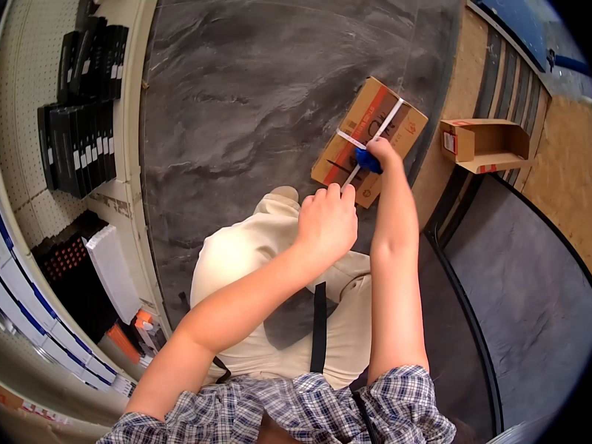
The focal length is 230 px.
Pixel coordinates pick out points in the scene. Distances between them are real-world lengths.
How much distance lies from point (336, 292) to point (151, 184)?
784mm

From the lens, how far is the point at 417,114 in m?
0.509

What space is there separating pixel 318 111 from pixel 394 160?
29.0cm

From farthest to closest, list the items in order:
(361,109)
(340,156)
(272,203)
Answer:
(272,203), (340,156), (361,109)

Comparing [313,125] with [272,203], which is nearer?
[313,125]

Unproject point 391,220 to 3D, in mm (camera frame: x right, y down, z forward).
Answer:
(159, -2, 355)

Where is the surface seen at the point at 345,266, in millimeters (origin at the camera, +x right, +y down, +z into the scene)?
(133, 118, 583)

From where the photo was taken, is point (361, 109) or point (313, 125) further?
point (313, 125)

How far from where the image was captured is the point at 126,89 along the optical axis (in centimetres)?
45.9

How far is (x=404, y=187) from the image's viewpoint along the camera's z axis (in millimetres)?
383

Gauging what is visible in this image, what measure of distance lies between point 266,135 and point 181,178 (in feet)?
1.155

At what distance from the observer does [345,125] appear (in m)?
0.557

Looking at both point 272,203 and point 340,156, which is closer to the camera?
point 340,156

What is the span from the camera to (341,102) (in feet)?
1.891

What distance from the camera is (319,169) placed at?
63.3cm

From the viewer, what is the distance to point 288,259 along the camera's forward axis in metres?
0.276

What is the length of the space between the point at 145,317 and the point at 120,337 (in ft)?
0.928

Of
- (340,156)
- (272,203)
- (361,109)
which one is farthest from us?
(272,203)

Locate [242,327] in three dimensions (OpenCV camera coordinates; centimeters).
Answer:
(-6.7, 13.9, 27.0)

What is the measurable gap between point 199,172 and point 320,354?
0.664 meters

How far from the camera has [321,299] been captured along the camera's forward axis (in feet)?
1.823

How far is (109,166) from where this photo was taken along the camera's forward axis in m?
0.561

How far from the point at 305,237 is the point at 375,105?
440 millimetres
